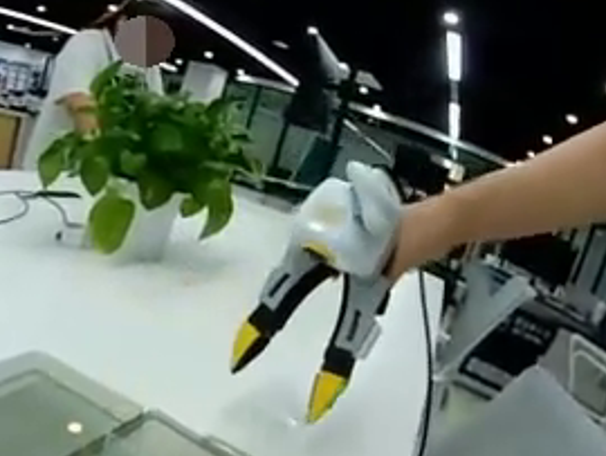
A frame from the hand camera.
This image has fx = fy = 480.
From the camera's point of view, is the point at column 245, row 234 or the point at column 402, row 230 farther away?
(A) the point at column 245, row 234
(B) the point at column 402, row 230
(A)
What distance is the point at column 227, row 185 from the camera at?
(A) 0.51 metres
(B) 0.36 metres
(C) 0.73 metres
(C)
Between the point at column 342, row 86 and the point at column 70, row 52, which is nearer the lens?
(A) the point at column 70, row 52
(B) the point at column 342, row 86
(A)
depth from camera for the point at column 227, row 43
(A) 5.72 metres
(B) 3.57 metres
(A)
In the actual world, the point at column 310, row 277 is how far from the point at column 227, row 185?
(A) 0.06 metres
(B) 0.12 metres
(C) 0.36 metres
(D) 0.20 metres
(C)
